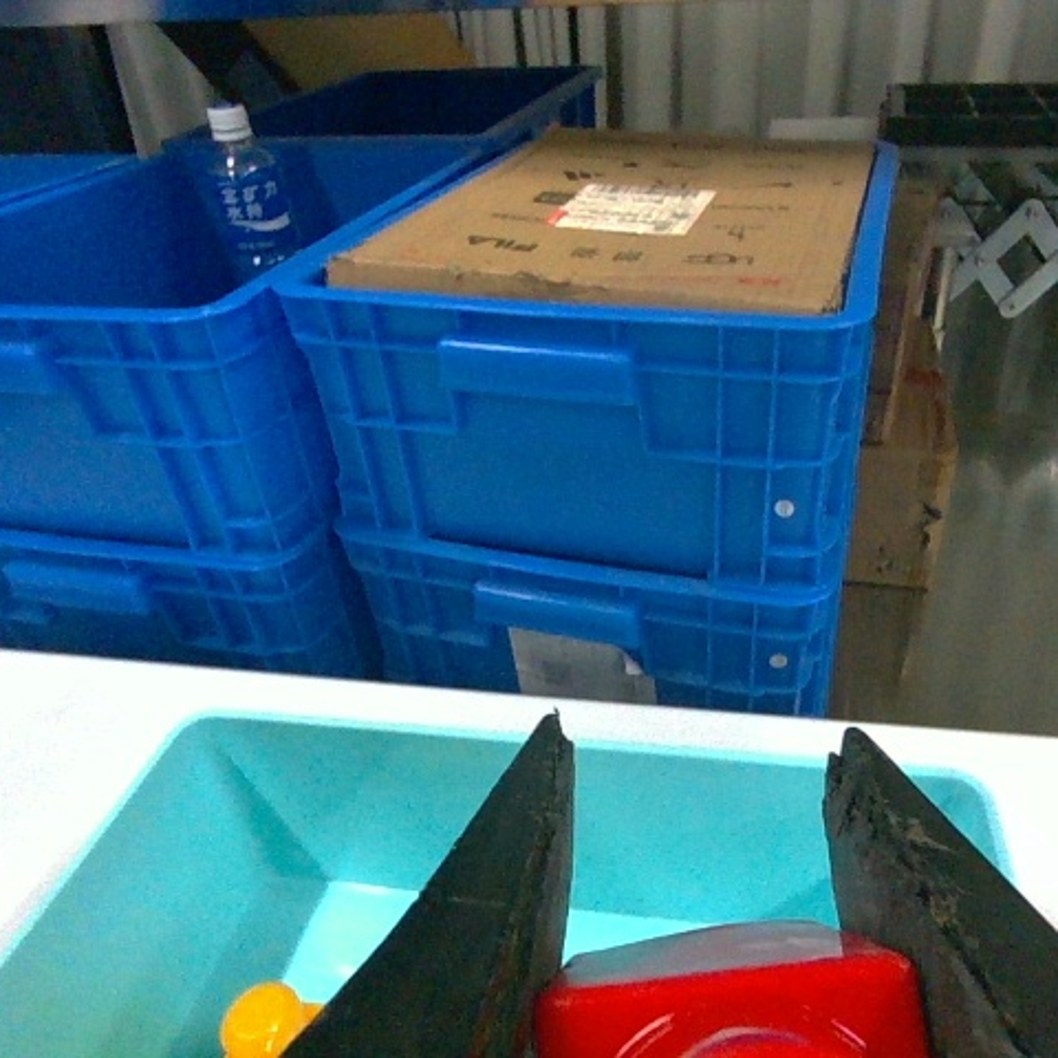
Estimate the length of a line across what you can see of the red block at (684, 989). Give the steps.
Physical span ≈ 3.2 cm
Opposite edges: (547, 989), (918, 989)
Span in pixels = 918 - 547 = 371 px
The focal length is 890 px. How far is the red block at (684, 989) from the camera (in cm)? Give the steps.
Depth = focal length × physical span / span in pixels = 890 × 3.2 / 371 = 7.7 cm
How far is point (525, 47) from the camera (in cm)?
169.5
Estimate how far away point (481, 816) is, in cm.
8.1
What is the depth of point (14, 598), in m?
0.609
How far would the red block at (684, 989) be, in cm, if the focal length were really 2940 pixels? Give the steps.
Depth = focal length × physical span / span in pixels = 2940 × 3.2 / 371 = 25.4 cm
